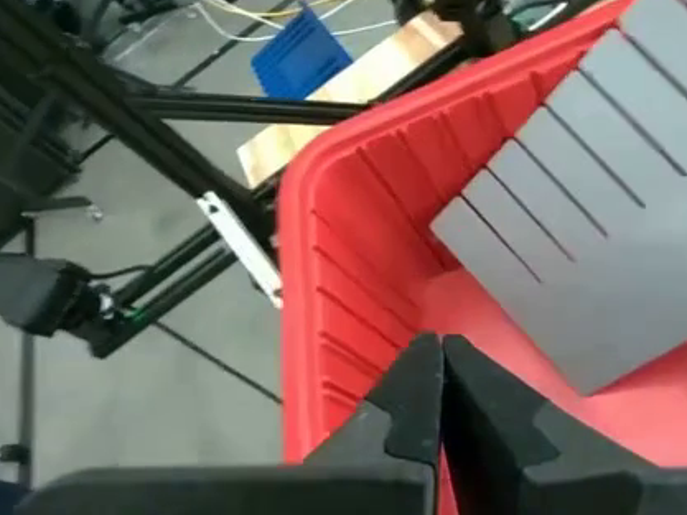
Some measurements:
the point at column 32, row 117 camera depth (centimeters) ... 253.8
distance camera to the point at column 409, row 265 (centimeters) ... 44.6
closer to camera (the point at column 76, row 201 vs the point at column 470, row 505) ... point at column 470, row 505
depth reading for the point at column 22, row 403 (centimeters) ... 204.1
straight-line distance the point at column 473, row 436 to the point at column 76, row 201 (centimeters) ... 263.6
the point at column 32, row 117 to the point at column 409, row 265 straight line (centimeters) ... 262.7
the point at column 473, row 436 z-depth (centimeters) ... 7.5
